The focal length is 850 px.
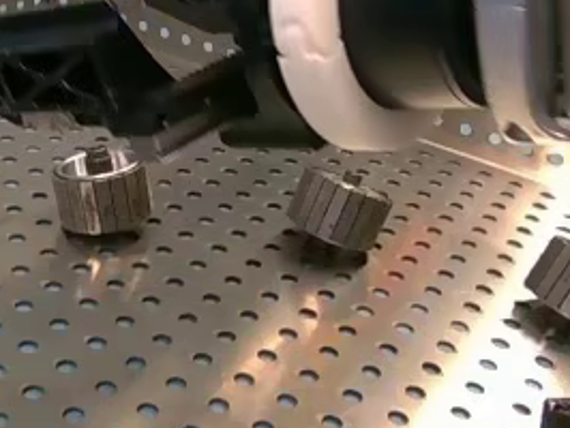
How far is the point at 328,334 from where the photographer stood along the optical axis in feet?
0.91

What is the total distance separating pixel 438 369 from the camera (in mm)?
274

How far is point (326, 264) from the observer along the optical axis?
31.4 cm

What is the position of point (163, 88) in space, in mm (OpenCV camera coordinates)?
(-28, -28, 197)

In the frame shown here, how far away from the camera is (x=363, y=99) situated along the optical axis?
17.5cm

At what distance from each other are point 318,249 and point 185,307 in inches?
2.69

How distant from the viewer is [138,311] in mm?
267

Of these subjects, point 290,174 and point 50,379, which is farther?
point 290,174

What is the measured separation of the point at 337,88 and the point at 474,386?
137mm

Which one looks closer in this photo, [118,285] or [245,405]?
[245,405]

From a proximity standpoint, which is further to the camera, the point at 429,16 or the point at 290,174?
the point at 290,174

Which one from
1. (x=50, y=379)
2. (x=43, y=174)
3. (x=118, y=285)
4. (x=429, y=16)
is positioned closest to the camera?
(x=429, y=16)

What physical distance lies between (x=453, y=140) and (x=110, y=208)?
0.19m

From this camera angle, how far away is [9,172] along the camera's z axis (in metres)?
0.33

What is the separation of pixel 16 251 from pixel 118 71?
0.376ft

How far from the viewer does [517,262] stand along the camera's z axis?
344 mm

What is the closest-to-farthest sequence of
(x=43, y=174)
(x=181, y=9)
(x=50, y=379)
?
(x=181, y=9) < (x=50, y=379) < (x=43, y=174)

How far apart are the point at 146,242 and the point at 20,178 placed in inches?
2.49

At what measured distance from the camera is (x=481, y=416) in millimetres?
256

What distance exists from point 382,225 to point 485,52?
0.685ft

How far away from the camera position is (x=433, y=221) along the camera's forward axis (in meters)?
0.36

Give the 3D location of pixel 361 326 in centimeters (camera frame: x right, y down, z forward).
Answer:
(2.5, 3.8, 28.4)

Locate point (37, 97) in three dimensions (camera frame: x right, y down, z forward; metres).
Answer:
(-0.061, -0.029, 0.207)
